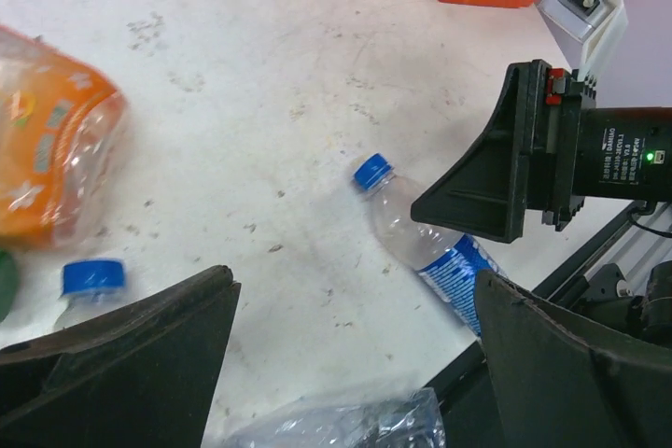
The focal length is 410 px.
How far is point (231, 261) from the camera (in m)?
0.290
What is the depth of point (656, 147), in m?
0.221
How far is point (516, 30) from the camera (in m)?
0.532
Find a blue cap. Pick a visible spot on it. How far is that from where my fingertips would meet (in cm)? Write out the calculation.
Where the fingertips would meet: at (352, 275), depth ≈ 14.9 cm
Blue cap: at (90, 274), depth ≈ 21.5 cm
Ahead = object depth - fingertip depth = 21.5 - 14.9 = 6.6 cm
Right of the fingertips ≈ -14.4 cm
Down from the fingertips ≈ 0.8 cm
Straight-line distance = √(ahead² + right² + down²) = √(6.6² + (-14.4)² + 0.8²) = 15.9 cm
